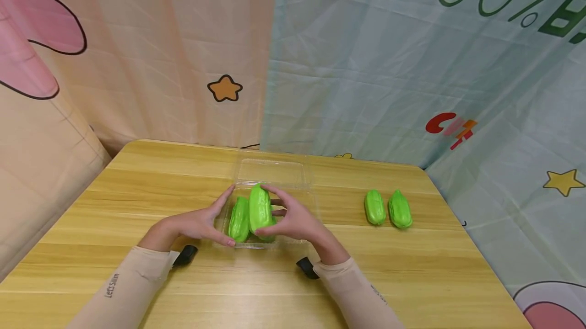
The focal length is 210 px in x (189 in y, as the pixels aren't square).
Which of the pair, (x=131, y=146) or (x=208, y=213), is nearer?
(x=208, y=213)

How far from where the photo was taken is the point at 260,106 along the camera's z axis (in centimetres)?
61.1

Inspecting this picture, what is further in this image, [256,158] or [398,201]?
[256,158]

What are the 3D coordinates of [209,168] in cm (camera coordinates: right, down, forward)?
(-24.8, 1.2, 61.9)

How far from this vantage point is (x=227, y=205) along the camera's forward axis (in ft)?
1.60

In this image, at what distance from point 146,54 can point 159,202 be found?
15.15 inches

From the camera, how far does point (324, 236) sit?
0.37 meters

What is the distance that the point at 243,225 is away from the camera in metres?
0.46

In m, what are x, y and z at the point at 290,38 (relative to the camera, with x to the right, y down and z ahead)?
(-0.010, -0.308, 0.465)

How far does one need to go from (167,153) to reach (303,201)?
0.43m

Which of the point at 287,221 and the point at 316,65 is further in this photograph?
the point at 316,65

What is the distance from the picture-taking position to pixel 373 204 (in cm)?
57.0

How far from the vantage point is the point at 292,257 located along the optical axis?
473mm

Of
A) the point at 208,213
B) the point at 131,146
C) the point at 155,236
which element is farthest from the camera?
the point at 131,146

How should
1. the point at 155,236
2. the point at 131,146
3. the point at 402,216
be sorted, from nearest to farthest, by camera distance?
the point at 155,236
the point at 402,216
the point at 131,146

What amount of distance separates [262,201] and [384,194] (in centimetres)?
41.2

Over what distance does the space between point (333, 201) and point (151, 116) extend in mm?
590

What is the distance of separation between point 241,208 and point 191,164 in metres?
0.25

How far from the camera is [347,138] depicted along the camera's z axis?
2.304 feet

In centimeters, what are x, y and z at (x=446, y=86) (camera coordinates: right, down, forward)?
(41.2, -23.7, 58.0)

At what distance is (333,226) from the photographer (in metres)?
0.55

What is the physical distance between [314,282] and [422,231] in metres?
0.34

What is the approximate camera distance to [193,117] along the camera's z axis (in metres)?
0.63
